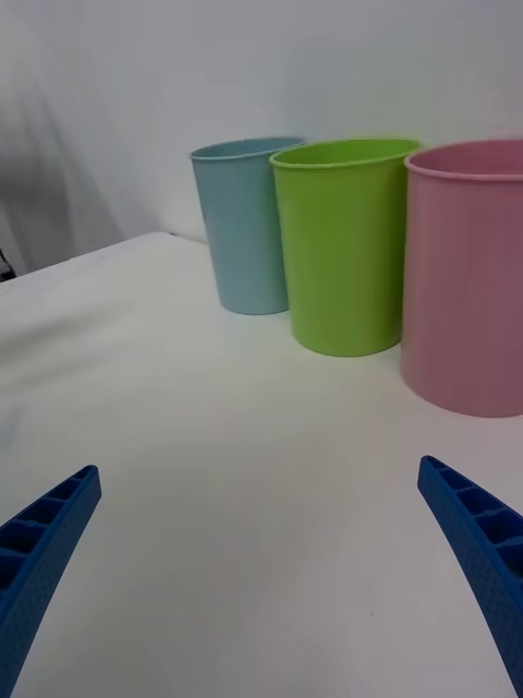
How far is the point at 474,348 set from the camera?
0.368m

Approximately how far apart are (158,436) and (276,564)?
187 mm

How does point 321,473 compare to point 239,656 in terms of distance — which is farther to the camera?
point 321,473

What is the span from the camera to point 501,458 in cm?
36.0

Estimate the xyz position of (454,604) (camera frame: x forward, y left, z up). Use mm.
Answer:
(270, -126, -161)

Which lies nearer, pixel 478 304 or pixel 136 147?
pixel 478 304

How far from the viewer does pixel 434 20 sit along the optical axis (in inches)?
17.32

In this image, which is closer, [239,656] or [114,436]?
[239,656]

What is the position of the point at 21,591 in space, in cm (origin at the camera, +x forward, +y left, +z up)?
(8.9, 5.0, -5.0)

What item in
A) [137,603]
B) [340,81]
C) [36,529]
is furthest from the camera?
[340,81]

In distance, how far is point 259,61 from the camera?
0.619m

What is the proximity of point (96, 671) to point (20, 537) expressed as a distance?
22.1 centimetres

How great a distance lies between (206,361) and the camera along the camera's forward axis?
1.795 feet

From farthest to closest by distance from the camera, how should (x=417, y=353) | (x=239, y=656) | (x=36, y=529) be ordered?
1. (x=417, y=353)
2. (x=239, y=656)
3. (x=36, y=529)

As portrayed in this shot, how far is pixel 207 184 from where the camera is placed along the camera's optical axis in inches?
21.45

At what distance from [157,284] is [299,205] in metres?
0.419

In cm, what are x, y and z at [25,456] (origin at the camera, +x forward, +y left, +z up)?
(43.9, 23.9, -10.8)

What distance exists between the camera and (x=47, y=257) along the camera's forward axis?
183.4cm

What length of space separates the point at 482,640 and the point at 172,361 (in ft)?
1.383

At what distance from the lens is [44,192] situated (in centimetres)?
152.1

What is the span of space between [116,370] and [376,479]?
1.165 ft

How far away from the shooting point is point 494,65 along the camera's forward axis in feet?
1.378

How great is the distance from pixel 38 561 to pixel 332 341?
0.444 metres
